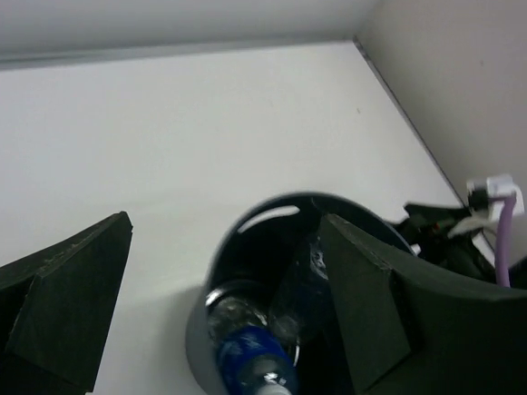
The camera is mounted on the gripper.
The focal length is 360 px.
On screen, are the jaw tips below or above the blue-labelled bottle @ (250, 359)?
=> In the picture, the jaw tips are above the blue-labelled bottle @ (250, 359).
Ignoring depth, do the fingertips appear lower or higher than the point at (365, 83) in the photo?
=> The fingertips are lower in the photo.
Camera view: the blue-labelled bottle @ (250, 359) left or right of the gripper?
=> The answer is right.
